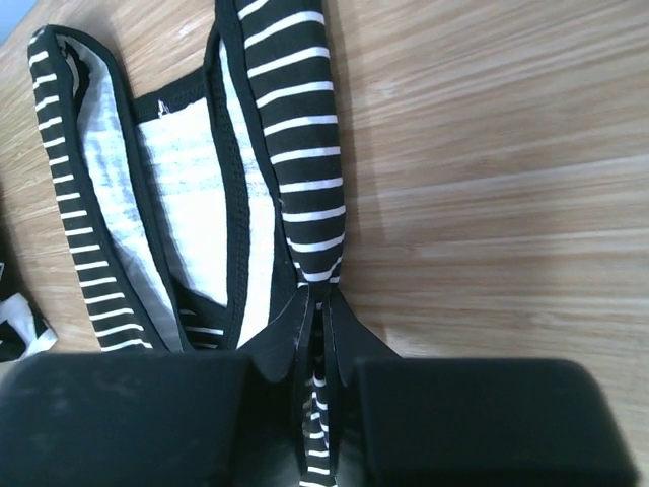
camera-to-pixel <508, 290> distance (centimetres):
11.3
farther from lens, pixel <557, 176> or pixel <143, 235>:
pixel <143, 235>
point-to-point distance pixel <508, 290>–pixel <321, 165> (centimetres):
6.5
depth of pixel <519, 391> (centimetres):
3.2
which nearer pixel <351, 216> vs pixel <230, 296>:
pixel <351, 216>
